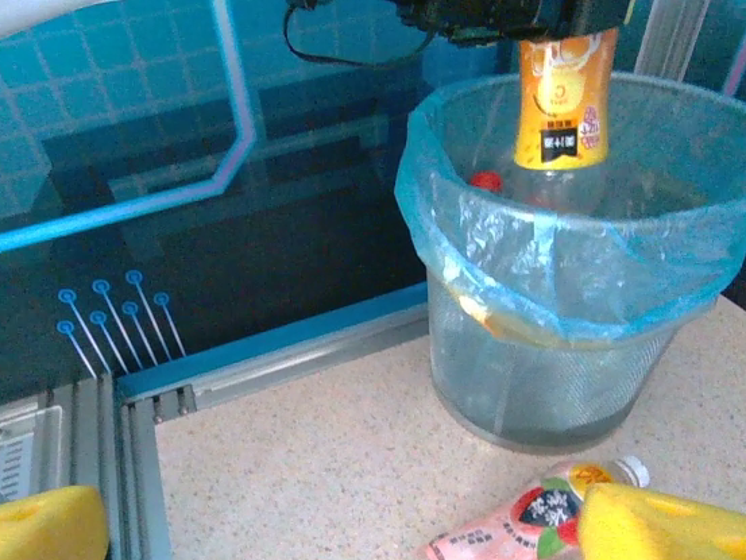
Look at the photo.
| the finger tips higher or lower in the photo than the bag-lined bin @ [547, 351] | lower |
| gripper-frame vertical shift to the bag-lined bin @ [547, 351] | down 4.9 in |
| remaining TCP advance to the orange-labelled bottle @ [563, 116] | 11.4 in |
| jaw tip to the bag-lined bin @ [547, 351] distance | 13.2 in |
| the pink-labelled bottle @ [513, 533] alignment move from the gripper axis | right 5.4 in, down 10.1 in |
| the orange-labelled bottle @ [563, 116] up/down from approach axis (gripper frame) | up 1.5 in |
